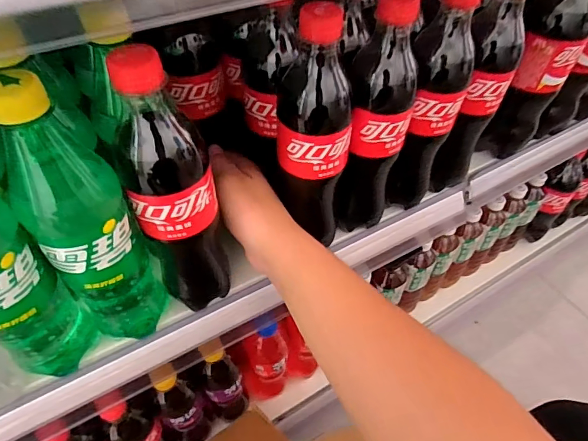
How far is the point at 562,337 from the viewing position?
0.99m

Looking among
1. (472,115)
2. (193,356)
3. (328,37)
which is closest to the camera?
(328,37)

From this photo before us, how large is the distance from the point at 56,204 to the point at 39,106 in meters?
0.06

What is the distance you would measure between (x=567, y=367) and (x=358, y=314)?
3.099 feet

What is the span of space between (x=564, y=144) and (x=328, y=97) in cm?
51.4

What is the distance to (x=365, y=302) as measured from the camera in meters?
0.32

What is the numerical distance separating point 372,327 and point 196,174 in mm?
171

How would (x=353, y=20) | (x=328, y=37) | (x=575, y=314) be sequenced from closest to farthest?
(x=328, y=37) → (x=353, y=20) → (x=575, y=314)

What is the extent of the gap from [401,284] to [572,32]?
16.78 inches

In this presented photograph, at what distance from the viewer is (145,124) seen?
26.2 centimetres

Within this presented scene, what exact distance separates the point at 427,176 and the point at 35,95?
14.53 inches

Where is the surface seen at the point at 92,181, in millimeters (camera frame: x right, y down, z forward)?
(-125, -24, 264)

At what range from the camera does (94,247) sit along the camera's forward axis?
0.892 feet

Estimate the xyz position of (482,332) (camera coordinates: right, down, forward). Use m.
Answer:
(0.452, 0.269, 0.985)

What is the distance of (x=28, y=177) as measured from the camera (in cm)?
24.2

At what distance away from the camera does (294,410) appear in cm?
72.9

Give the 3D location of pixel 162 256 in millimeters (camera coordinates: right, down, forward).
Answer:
(-115, 31, 368)

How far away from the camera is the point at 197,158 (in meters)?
0.29

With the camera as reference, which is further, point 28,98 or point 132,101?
point 132,101

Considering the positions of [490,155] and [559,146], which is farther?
[559,146]

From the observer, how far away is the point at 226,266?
0.41 metres

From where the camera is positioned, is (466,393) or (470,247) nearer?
(466,393)

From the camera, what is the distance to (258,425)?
2.088ft
